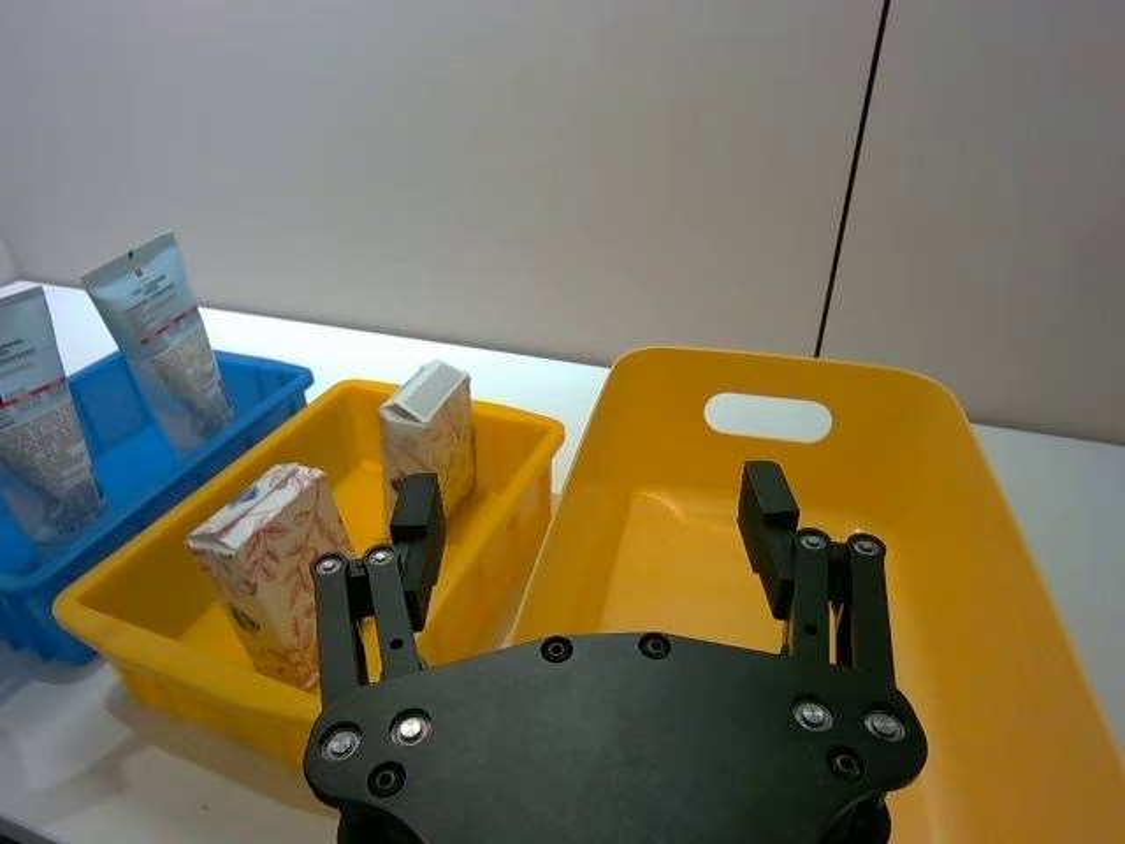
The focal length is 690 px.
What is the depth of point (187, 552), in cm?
39.1
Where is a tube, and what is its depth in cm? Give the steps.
Location: (157, 326)
Opposite edges: (129, 366), (205, 328)
Apparent span = √((205 − 129)² + (366 − 328)²) = 85 px
Real span ≈ 5.4 cm
Depth = focal length × real span / apparent span = 690 × 5.4 / 85 = 43.8 cm
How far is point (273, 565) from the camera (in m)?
0.332
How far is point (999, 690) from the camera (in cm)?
30.2
